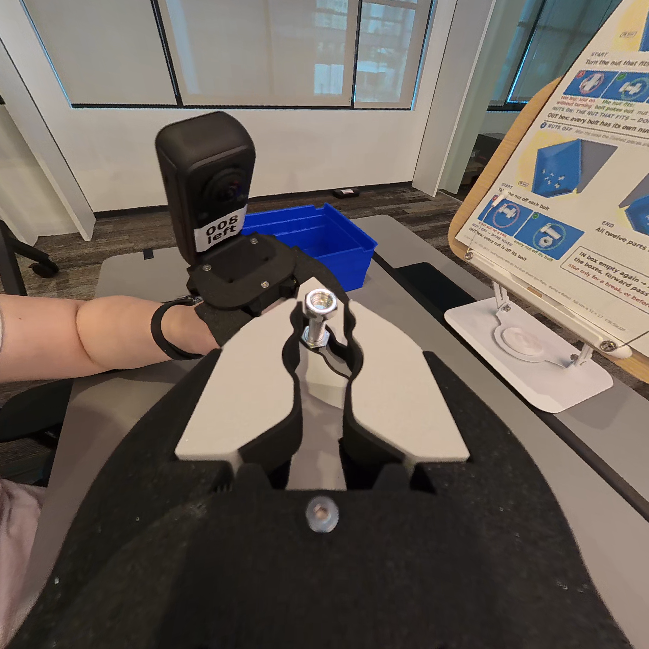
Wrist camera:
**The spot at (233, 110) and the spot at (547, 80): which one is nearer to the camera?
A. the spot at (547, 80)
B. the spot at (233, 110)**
B

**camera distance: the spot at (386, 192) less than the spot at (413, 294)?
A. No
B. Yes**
A

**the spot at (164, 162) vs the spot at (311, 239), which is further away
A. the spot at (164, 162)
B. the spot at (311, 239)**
B

